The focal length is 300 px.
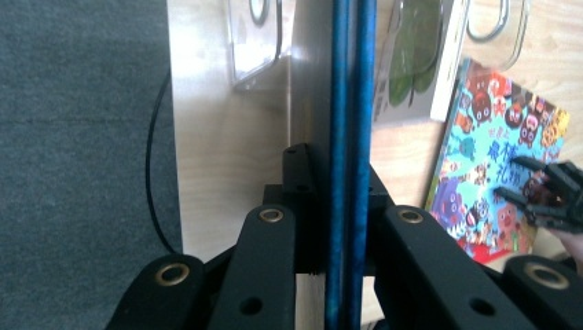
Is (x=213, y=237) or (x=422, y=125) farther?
(x=422, y=125)

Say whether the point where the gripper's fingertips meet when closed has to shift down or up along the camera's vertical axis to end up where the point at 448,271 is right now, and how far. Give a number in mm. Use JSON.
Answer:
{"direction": "down", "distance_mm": 18}

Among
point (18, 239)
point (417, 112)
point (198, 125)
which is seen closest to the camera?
point (417, 112)

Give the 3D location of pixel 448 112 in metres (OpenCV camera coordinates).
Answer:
(0.234, -0.079, 0.442)

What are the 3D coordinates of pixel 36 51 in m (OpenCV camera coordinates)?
(-0.656, -0.292, 0.762)

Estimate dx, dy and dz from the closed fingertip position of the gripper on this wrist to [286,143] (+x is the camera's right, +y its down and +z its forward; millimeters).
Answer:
(-16, -27, 241)

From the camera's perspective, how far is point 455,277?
5.4cm

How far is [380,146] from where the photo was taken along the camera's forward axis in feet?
1.323

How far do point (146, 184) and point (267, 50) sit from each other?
0.715 metres

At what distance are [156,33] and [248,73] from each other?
27.16 inches

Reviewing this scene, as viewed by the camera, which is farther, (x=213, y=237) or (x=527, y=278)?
(x=213, y=237)

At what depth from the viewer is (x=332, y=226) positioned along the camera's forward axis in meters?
0.072

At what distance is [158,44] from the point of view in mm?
862

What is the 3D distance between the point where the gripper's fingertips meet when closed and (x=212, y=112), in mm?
234

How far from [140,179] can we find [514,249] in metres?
0.917

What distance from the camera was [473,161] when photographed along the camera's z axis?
445 millimetres

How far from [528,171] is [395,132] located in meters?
0.274

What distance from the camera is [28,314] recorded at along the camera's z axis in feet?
2.685

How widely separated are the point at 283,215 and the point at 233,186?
26.6 centimetres

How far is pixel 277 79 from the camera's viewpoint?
0.340 metres

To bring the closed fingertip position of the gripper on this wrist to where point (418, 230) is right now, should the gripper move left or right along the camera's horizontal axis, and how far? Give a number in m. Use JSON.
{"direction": "right", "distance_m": 0.020}

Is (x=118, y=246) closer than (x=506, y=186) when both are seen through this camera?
No

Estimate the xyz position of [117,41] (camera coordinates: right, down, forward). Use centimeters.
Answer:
(-48.4, -34.3, 82.3)

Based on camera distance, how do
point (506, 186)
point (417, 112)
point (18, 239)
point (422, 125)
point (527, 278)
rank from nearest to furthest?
point (527, 278), point (417, 112), point (422, 125), point (506, 186), point (18, 239)

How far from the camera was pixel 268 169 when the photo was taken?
34.8 centimetres

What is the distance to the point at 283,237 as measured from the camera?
0.067 m

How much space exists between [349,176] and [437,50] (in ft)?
0.806
